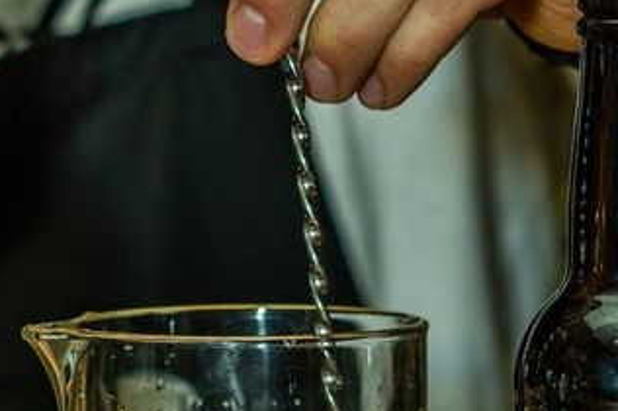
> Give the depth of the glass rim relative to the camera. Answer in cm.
71.2
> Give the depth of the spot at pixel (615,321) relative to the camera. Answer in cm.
64.4
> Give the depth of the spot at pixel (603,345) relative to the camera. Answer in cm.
64.0
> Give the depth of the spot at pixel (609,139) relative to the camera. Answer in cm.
66.0
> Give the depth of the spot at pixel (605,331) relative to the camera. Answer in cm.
64.2
